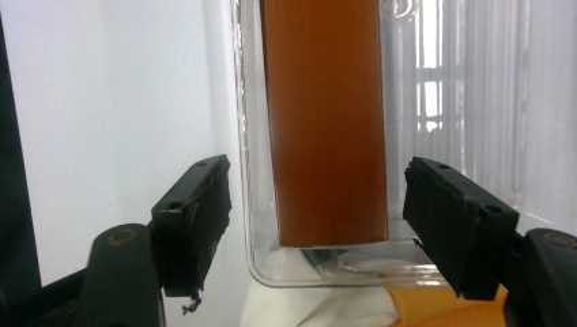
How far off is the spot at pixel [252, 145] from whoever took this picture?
188 millimetres

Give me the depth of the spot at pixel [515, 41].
176 millimetres

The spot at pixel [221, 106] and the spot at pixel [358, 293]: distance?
146 millimetres

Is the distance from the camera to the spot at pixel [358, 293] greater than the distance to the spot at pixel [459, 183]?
yes

